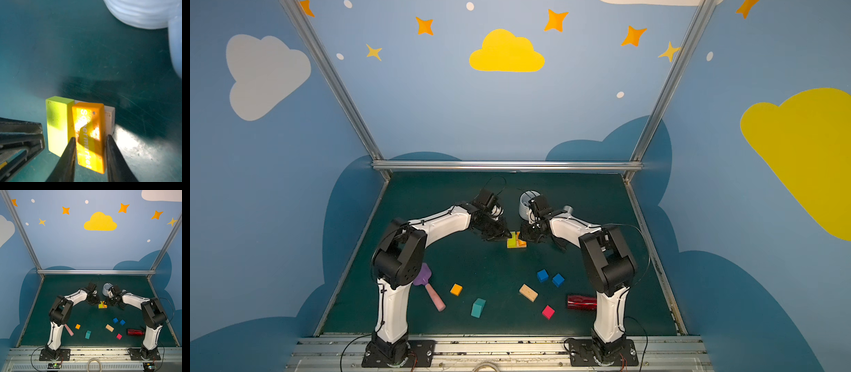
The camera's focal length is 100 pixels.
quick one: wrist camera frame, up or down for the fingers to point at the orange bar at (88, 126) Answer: Up.
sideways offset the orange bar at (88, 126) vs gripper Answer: Right by 0.2 centimetres.
